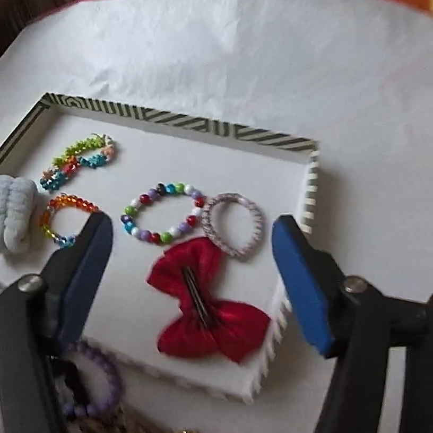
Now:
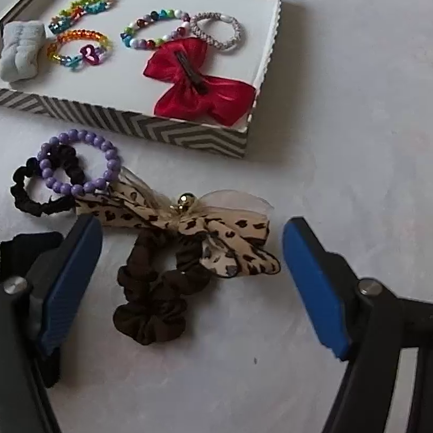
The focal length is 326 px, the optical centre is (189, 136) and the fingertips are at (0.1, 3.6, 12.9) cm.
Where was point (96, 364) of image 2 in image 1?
out of view
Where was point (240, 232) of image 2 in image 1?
out of view
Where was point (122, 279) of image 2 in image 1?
out of view
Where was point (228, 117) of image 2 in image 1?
[238, 359]
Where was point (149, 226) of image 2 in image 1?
out of view
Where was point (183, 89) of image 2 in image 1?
[190, 319]
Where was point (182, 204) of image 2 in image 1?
out of view
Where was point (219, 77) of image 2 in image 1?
[231, 301]
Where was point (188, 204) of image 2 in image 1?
out of view
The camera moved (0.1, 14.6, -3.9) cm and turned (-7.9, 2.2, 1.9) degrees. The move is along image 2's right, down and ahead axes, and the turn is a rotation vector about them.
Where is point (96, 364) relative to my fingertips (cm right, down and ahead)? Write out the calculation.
In image 1: out of view, so can't triangulate
Estimated depth ≈ 17.0 cm
Right of the camera ≈ -6.1 cm
Down from the camera ≈ 15.1 cm
From the fingertips = (right, down, depth) - fingertips = (-6.1, 15.1, 17.0) - (0.1, 3.6, 12.9) = (-6.2, 11.5, 4.1) cm
Between the fingers? no
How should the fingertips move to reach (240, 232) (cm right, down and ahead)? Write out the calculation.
In image 1: out of view, so can't triangulate
Estimated depth ≈ 18.1 cm
Right of the camera ≈ 3.0 cm
Down from the camera ≈ 5.5 cm
From the fingertips = (right, down, depth) - fingertips = (3.0, 5.5, 18.1) - (0.1, 3.6, 12.9) = (2.9, 1.9, 5.2) cm
Between the fingers? no
